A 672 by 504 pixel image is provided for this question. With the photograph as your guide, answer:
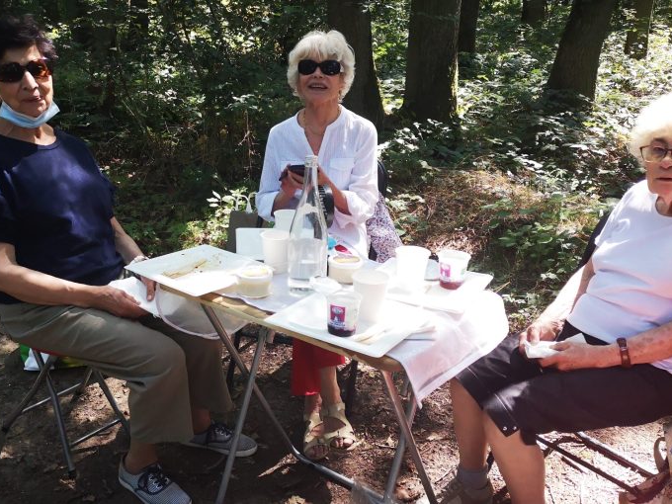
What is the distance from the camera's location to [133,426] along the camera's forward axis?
2.19 meters

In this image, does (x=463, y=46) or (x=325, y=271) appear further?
(x=463, y=46)

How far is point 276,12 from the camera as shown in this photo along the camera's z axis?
6064 mm

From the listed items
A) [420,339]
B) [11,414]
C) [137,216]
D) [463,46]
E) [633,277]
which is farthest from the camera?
[463,46]

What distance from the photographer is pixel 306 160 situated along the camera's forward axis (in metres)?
2.04

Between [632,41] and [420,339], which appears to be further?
[632,41]

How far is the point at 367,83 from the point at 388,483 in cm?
494

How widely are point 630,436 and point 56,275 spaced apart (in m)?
2.77

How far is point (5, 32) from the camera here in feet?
7.33

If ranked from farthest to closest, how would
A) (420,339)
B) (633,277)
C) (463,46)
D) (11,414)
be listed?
(463,46)
(11,414)
(633,277)
(420,339)

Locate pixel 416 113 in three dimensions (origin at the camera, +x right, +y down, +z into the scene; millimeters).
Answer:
(900, -1548, 6214)

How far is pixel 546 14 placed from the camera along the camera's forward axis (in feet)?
46.0

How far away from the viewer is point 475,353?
1.80 metres

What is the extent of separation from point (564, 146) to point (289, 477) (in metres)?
4.66

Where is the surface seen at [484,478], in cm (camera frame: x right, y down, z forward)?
(58, 88, 216)

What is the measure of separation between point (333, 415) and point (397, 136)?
3.58m

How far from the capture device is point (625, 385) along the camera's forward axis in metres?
1.86

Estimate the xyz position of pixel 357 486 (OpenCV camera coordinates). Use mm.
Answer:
(82, 901, 2145)

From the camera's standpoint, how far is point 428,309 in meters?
1.82

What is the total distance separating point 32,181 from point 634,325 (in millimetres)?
2349

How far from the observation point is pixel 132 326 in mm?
2217

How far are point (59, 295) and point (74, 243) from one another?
255 mm
